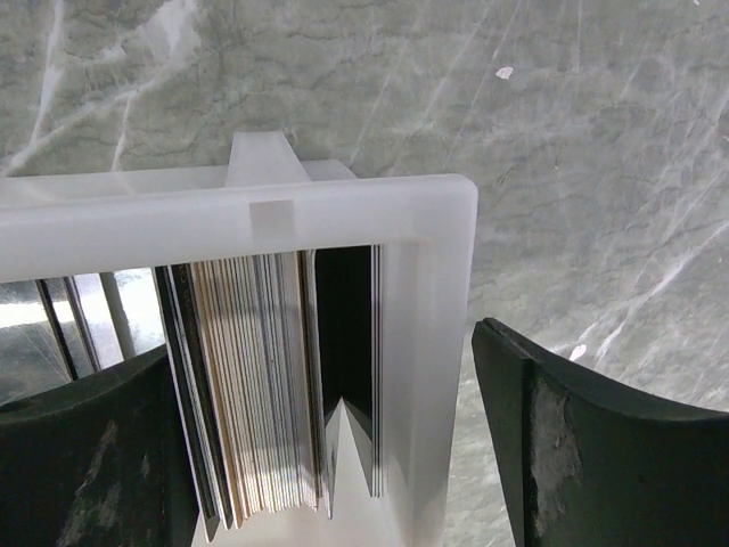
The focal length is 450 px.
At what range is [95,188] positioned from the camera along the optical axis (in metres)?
0.122

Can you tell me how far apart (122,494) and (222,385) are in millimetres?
26

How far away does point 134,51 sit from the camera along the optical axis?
0.121 meters

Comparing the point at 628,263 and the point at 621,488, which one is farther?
the point at 628,263

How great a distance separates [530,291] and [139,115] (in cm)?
15.7

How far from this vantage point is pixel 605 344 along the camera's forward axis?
215mm

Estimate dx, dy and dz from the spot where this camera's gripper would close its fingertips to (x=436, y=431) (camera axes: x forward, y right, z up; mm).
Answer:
(-49, 17, -19)

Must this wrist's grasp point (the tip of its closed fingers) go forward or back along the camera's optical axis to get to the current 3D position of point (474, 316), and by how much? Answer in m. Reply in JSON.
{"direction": "forward", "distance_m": 0.038}

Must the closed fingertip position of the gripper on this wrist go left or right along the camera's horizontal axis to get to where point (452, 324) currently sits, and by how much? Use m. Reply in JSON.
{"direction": "right", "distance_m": 0.019}

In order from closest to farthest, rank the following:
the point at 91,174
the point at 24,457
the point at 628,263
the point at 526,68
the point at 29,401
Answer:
the point at 24,457 < the point at 29,401 < the point at 91,174 < the point at 526,68 < the point at 628,263

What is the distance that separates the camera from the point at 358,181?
2.87 inches

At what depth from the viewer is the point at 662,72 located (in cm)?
16.4

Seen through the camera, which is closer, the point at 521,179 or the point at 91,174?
the point at 91,174

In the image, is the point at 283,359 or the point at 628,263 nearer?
the point at 283,359

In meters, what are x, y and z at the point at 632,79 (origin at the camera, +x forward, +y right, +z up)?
(0.162, 0.095, 0.070)

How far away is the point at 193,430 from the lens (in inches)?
3.87

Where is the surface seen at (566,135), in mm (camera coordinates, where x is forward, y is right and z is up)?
(165, 72, 50)

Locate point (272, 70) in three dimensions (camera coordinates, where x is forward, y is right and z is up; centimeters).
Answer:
(13.2, -3.0, 5.9)

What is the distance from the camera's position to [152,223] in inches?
2.59

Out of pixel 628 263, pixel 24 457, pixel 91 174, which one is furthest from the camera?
pixel 628 263

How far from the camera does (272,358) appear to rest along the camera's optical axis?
94 mm

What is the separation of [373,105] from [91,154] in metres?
0.085

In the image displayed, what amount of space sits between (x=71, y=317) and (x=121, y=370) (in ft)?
0.226

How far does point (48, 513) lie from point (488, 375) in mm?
105

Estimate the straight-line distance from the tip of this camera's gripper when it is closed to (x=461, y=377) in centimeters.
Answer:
7.3

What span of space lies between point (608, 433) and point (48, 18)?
155mm

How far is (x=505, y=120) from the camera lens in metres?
0.156
